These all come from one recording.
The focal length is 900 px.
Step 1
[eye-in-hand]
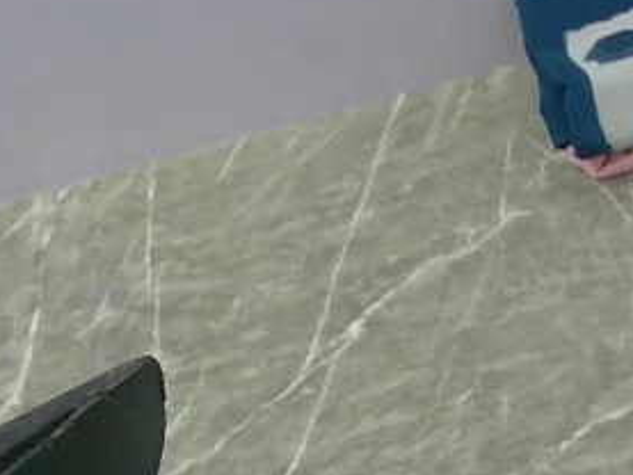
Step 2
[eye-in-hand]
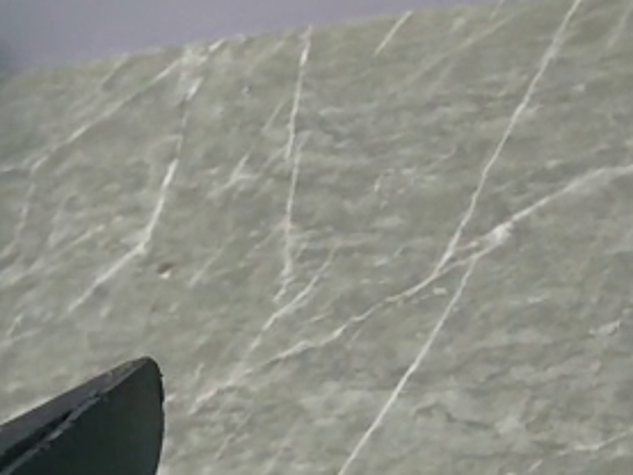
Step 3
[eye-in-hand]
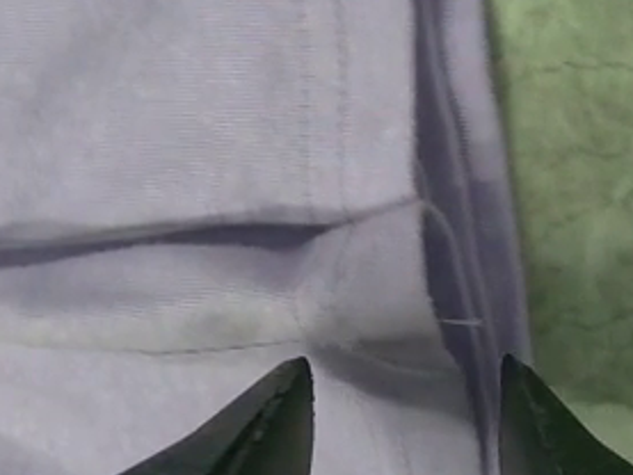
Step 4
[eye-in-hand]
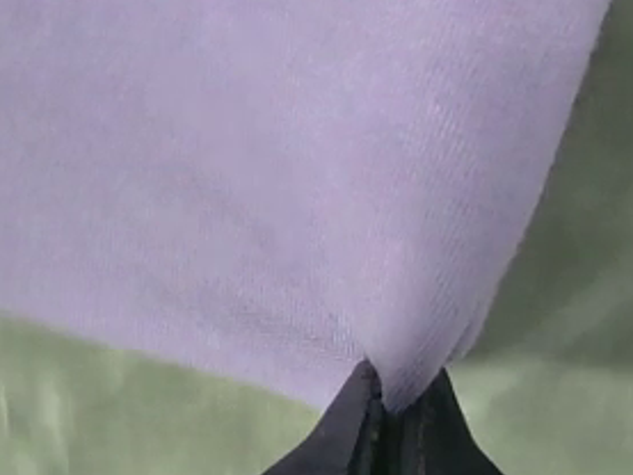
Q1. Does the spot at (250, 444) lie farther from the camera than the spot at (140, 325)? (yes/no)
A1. Yes.

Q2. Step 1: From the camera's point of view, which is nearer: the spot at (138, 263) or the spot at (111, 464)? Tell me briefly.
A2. The spot at (111, 464), by the look of it.

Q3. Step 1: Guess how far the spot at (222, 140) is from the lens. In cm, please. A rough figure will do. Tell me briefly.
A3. Looks like 85 cm.

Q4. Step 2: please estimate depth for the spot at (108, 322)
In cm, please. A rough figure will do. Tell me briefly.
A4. Looks like 62 cm.

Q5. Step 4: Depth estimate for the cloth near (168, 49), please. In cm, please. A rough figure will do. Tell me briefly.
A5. Its depth is about 13 cm.

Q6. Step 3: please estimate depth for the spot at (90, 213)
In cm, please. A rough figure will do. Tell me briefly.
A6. Depth: 18 cm.

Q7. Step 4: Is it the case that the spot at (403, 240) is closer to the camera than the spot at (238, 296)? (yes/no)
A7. Yes.

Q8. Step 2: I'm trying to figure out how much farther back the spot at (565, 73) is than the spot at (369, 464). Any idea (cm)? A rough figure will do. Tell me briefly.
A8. Close to 17 cm.

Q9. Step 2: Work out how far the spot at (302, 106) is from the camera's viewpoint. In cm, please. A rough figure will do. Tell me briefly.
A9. Maybe 72 cm.

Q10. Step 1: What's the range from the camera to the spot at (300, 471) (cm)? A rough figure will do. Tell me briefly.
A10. 54 cm from the camera.

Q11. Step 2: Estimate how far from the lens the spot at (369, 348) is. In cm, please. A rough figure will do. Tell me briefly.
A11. I'd estimate 52 cm.

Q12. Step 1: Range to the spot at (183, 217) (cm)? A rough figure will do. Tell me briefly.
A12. Roughly 78 cm from the viewpoint.

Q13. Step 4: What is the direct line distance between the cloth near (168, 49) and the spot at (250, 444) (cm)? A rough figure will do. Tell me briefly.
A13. Close to 11 cm.

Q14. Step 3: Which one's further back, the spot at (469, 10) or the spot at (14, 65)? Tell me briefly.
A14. The spot at (14, 65).

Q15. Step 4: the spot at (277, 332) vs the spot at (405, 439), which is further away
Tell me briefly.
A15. The spot at (277, 332).

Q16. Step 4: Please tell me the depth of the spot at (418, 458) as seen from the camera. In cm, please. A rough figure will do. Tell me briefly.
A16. Roughly 10 cm from the viewpoint.

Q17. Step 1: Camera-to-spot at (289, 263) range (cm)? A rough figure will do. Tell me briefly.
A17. It's 69 cm away.

